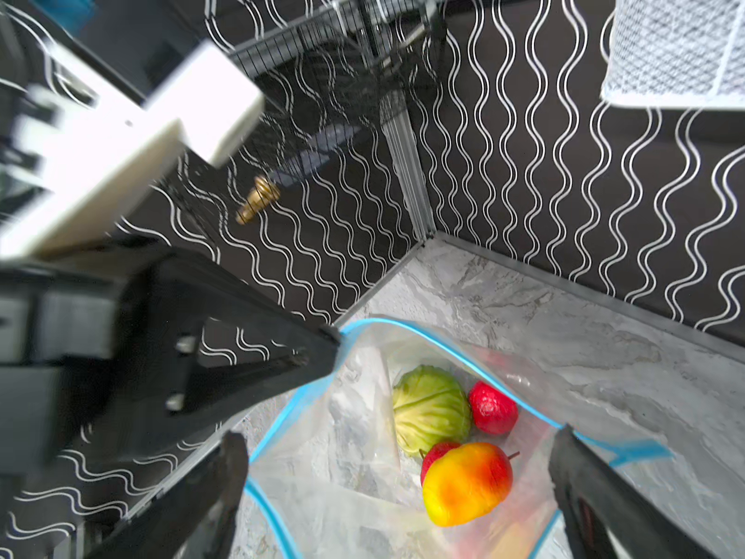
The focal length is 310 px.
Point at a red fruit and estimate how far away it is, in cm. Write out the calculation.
Pixel: (494, 408)
Edges: (479, 429), (501, 393)
Apparent size = sqrt((501 - 479)**2 + (429 - 393)**2) = 42 px
Actual size ~ 4.6 cm
Distance from the camera = focal length * actual size / apparent size = 310 * 4.6 / 42 = 34.0 cm
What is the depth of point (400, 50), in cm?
38.0
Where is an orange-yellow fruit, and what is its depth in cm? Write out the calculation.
Pixel: (466, 486)
Edges: (423, 499), (510, 466)
Apparent size = sqrt((510 - 423)**2 + (499 - 466)**2) = 93 px
Actual size ~ 7.9 cm
Distance from the camera = focal length * actual size / apparent size = 310 * 7.9 / 93 = 26.3 cm
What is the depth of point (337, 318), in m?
0.66
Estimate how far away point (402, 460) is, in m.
0.39
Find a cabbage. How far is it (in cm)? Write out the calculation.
Pixel: (432, 410)
Edges: (394, 417), (466, 397)
Apparent size = sqrt((466 - 394)**2 + (417 - 397)**2) = 75 px
Actual size ~ 8.4 cm
Distance from the camera = focal length * actual size / apparent size = 310 * 8.4 / 75 = 34.7 cm
